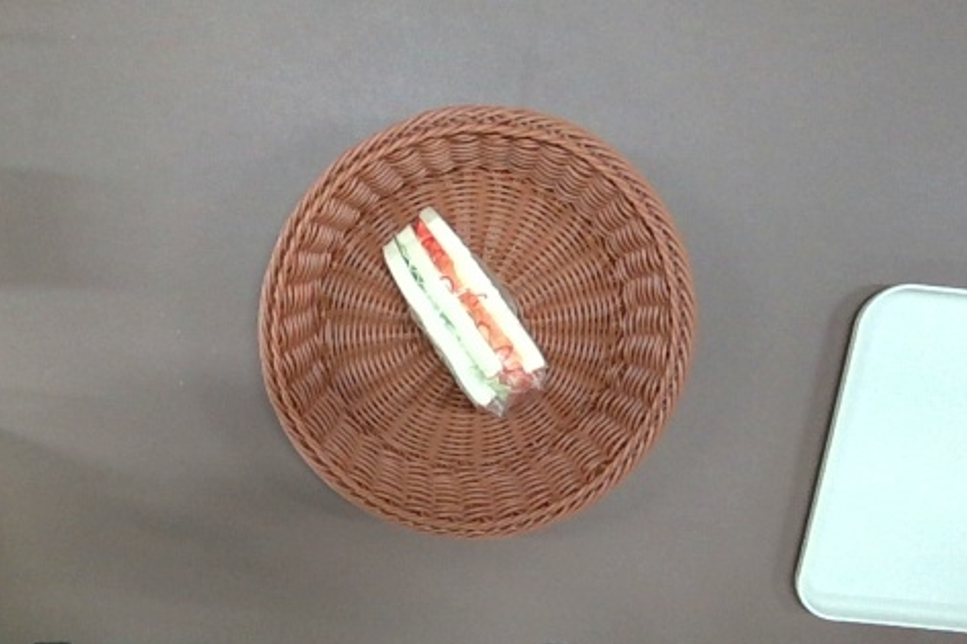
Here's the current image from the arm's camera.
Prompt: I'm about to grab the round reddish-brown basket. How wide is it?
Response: ~11.5 in

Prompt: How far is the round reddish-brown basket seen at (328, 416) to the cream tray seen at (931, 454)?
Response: ~18.1 in

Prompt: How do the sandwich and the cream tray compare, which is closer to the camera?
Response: The sandwich

